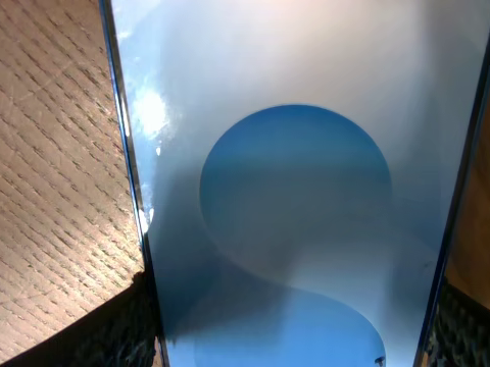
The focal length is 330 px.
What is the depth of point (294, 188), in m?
0.074
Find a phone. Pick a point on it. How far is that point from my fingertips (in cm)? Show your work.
Where the fingertips would meet: pixel (290, 300), depth ≈ 9.5 cm
Phone: pixel (301, 102), depth ≈ 6.8 cm
Forward = object depth − fingertip depth = 6.8 − 9.5 = -2.7 cm
Right of the fingertips ≈ 0.3 cm
Down from the fingertips ≈ -5.0 cm
Straight-line distance = √(forward² + right² + down²) = √((-2.7)² + 0.3² + (-5.0)²) = 5.7 cm
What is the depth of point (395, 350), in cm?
9.1
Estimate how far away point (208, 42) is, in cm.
6.4
